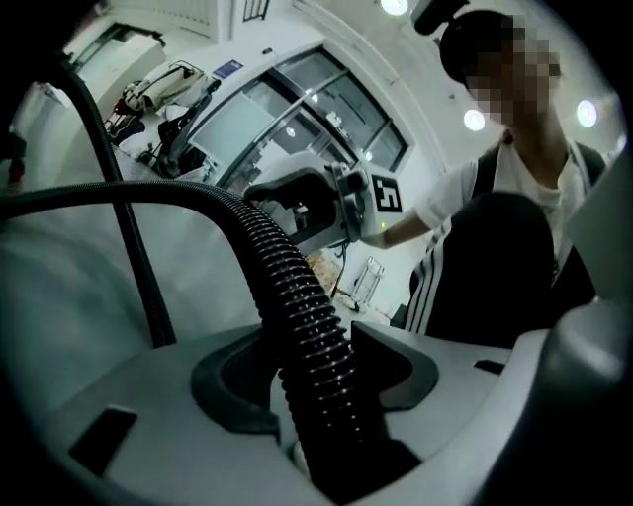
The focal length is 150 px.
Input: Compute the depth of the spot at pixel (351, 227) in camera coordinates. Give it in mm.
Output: 188 millimeters
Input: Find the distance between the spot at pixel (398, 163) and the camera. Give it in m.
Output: 3.418 meters
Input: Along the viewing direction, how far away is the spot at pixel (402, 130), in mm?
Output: 3175 millimeters
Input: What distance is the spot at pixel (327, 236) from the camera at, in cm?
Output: 17.5 centimeters
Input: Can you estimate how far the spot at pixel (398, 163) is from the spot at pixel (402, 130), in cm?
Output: 104.1 centimeters
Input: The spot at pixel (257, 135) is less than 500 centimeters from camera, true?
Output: yes
